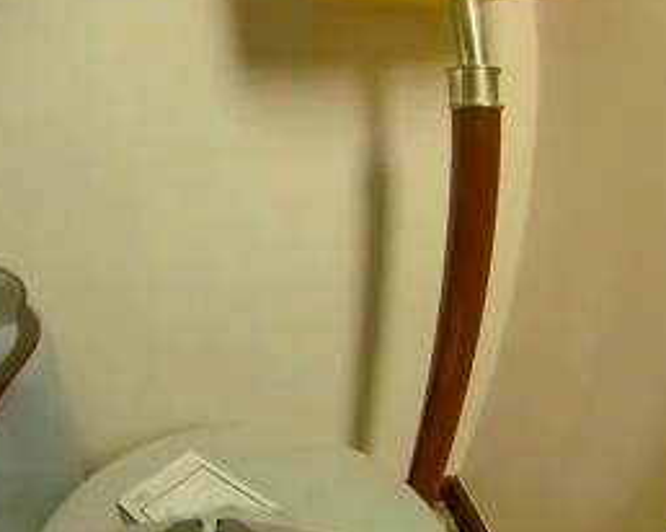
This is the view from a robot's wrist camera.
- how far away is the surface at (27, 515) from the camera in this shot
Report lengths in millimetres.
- Approximately 392 millimetres.
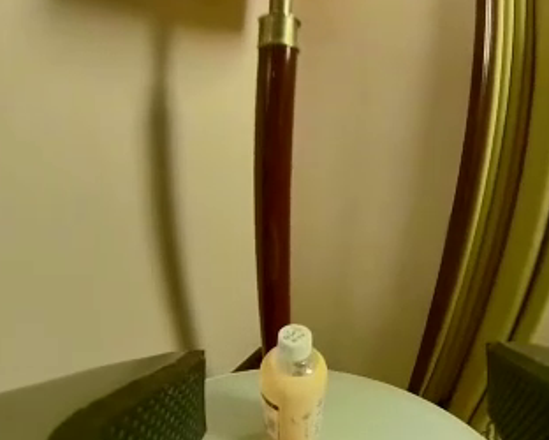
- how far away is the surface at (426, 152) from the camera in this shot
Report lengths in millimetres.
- Approximately 549 millimetres.
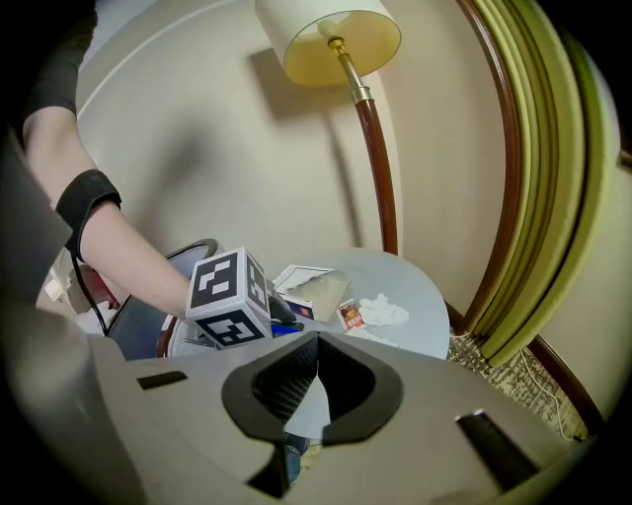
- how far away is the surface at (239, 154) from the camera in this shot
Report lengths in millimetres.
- Approximately 554 millimetres.
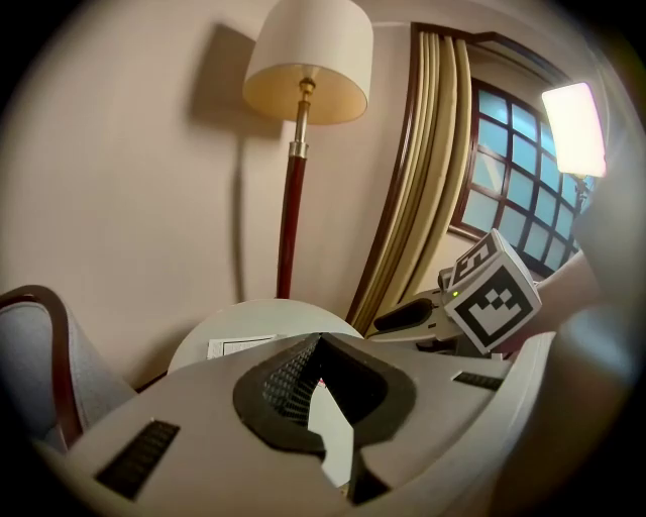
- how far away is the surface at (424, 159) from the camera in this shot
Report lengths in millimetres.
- Approximately 566 millimetres.
